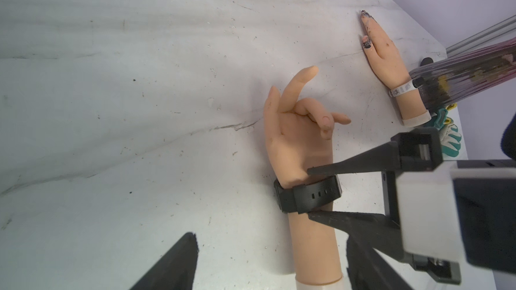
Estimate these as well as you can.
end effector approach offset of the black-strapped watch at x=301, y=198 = 0.081 m
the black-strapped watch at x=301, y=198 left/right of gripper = right
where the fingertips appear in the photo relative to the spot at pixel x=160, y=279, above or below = above
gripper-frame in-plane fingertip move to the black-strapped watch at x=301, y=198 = 0.026 m to the right; 0.053 m down
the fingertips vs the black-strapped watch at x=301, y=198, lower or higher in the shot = lower
